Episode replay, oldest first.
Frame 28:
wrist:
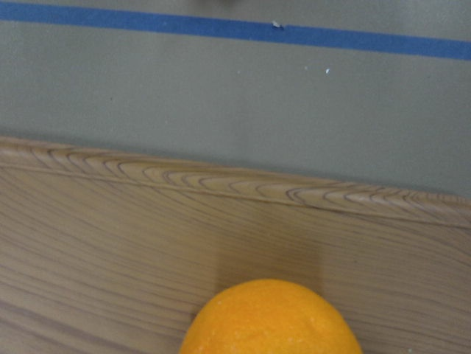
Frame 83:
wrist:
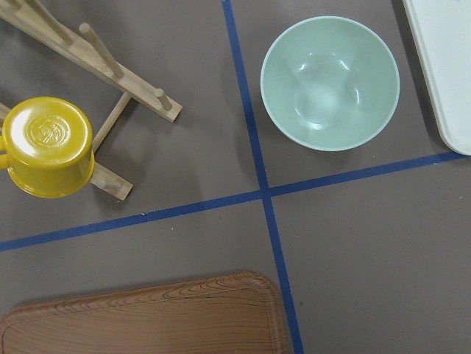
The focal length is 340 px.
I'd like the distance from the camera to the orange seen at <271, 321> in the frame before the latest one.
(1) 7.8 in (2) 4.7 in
(2)

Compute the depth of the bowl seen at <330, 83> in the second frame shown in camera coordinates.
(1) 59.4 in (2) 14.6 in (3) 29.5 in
(2)

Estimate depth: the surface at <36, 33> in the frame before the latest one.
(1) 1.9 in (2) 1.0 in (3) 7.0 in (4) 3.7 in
(3)

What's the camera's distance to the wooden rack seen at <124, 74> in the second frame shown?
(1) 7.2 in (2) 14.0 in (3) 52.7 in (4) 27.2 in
(2)

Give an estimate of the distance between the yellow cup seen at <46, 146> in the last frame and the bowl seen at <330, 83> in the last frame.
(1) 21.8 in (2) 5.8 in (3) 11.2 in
(3)

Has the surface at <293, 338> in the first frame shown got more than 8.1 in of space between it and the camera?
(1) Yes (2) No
(2)

